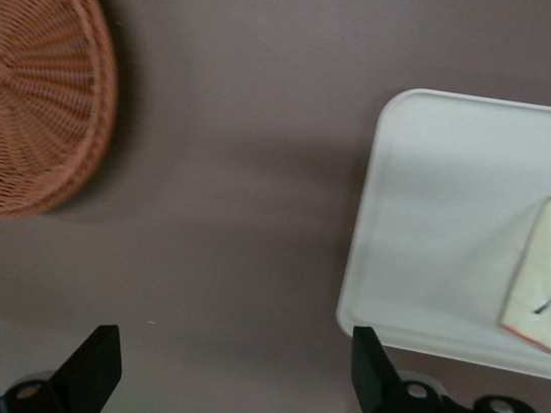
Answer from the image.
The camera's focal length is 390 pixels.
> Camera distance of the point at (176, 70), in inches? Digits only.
14.7
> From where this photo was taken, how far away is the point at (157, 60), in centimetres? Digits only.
37.3
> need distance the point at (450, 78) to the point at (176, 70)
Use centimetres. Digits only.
25.0
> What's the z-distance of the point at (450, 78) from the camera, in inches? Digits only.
13.5
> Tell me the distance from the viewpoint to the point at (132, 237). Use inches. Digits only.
17.4
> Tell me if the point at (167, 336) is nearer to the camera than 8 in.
No
